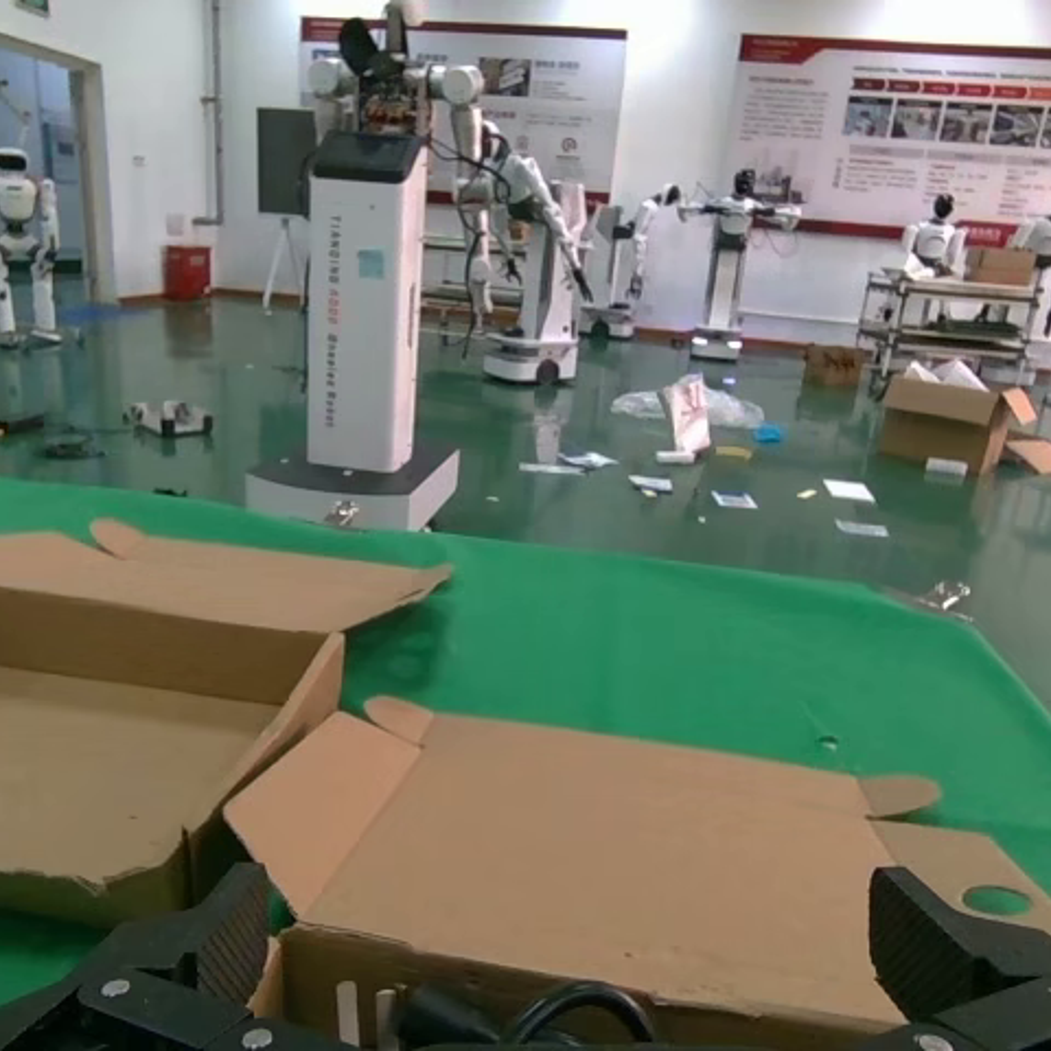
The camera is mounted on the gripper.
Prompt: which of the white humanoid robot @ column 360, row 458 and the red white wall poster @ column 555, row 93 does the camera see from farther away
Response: red white wall poster

